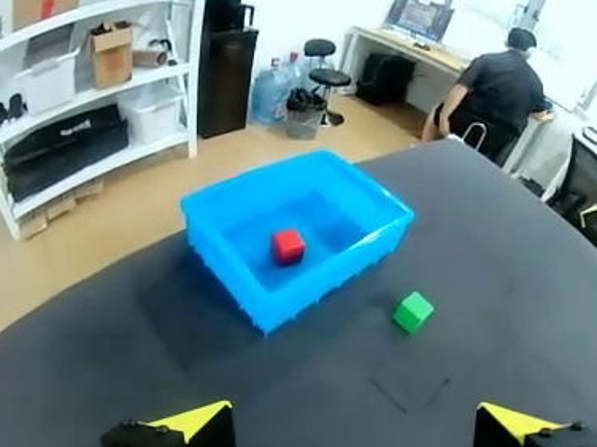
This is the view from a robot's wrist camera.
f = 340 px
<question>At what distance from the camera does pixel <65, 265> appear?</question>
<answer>Looks like 118.4 cm.</answer>
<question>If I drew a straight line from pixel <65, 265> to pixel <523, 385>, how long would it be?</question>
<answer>About 155.9 cm, straight-line.</answer>
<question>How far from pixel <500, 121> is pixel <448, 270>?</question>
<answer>They're about 167.9 cm apart.</answer>
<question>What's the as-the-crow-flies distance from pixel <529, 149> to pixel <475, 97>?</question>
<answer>I get 129.4 cm.</answer>
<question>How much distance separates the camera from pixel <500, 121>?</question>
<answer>163.3 cm.</answer>
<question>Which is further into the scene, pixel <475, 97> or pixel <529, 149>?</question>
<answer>The farther one is pixel <529, 149>.</answer>
